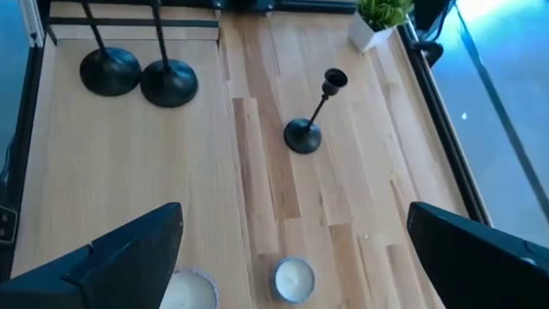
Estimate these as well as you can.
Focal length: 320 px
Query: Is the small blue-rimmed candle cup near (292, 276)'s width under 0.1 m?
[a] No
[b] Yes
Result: [b]
